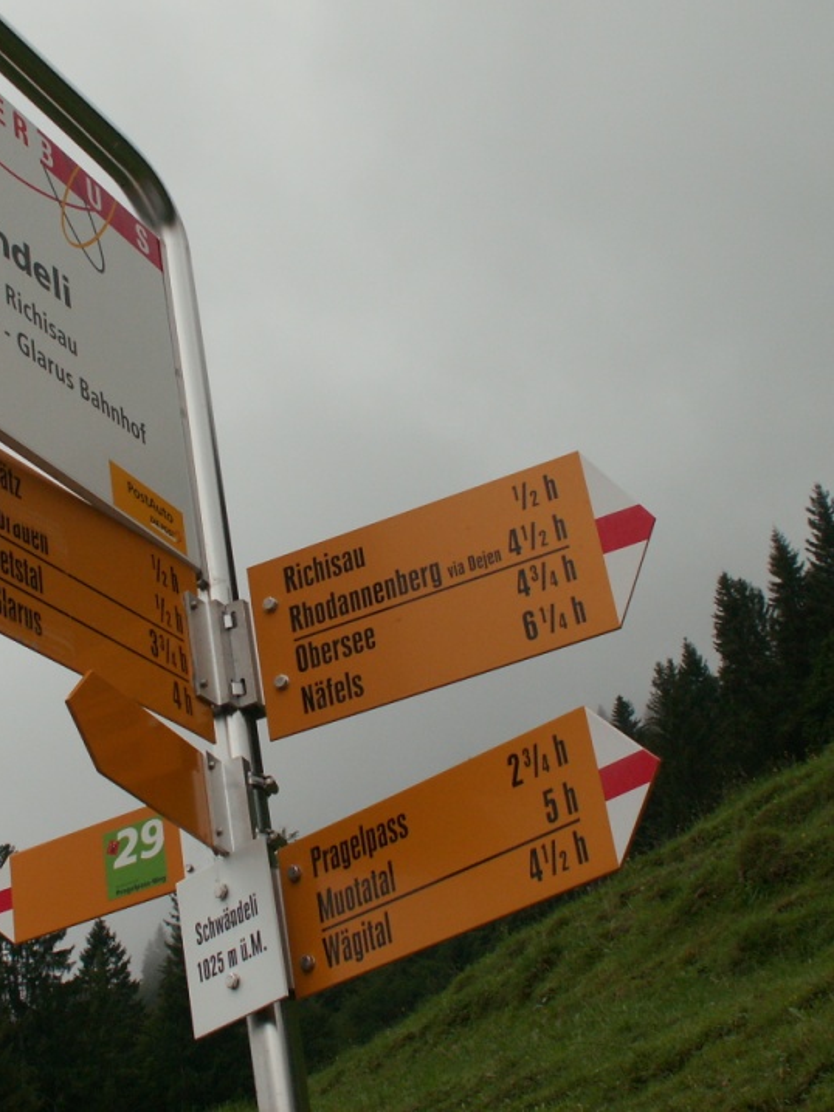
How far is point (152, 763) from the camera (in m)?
2.142
